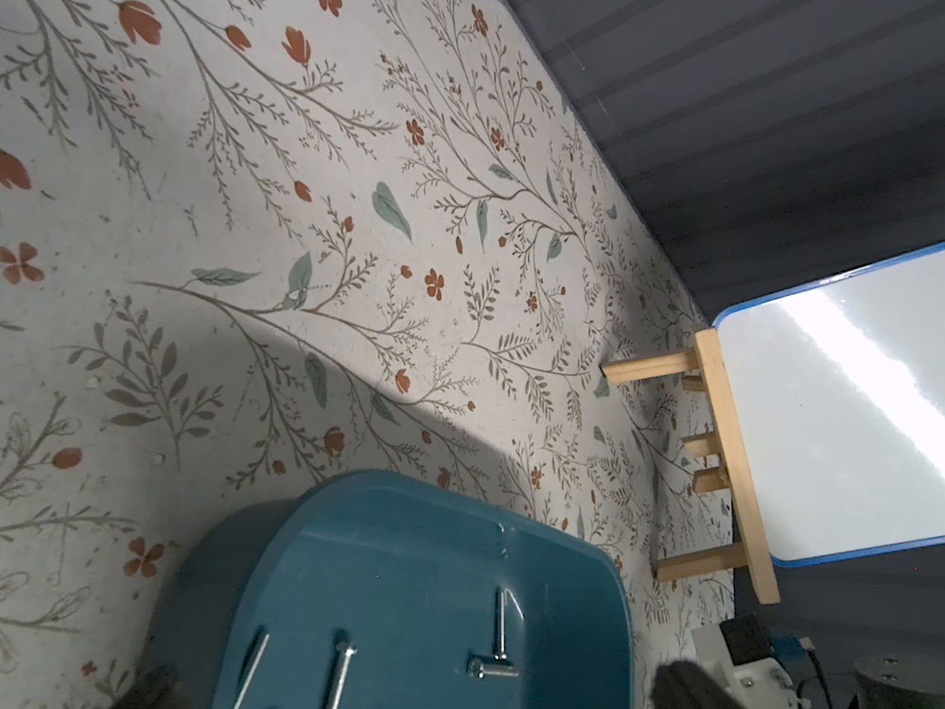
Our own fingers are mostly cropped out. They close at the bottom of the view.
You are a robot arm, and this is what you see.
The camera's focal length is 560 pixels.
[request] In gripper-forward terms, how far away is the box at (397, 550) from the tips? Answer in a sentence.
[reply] For the fingertips to be even with the box at (397, 550), the arm must advance 13.1 centimetres.
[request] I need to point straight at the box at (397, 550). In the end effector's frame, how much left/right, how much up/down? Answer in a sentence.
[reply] The in-plane displacement from the gripper axis to the box at (397, 550) amounts to 0.8 centimetres to the left and 9.3 centimetres down.
